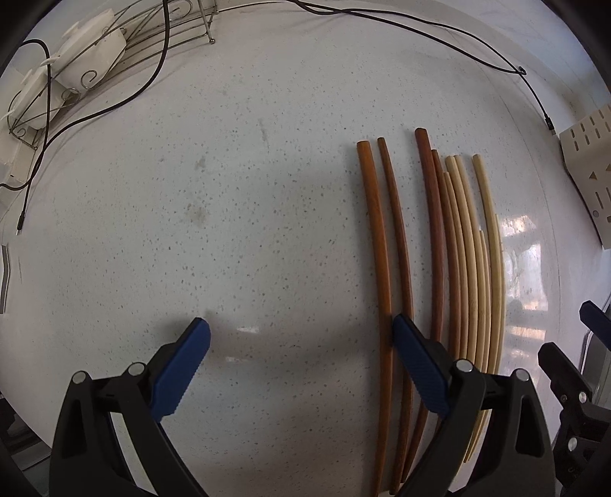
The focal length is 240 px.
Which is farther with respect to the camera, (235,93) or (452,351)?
(235,93)

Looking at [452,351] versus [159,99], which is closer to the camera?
[452,351]

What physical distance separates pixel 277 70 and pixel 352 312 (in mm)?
176

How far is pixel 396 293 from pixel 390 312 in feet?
0.036

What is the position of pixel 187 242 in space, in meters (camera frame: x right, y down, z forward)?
(-0.065, -0.008, 0.122)

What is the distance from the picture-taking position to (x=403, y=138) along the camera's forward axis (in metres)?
0.130

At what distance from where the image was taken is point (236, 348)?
0.380ft

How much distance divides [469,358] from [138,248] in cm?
22.1

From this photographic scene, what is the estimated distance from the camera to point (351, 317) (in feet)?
0.388

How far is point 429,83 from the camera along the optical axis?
137mm

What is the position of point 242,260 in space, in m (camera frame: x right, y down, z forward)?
(-0.031, 0.002, 0.121)

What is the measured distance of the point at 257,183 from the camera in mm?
125

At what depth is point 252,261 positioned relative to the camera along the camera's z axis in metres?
0.121

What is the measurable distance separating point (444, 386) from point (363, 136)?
13.9cm

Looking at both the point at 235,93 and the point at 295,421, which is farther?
the point at 235,93

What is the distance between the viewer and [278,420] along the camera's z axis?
111mm

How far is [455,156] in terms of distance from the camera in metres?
0.124
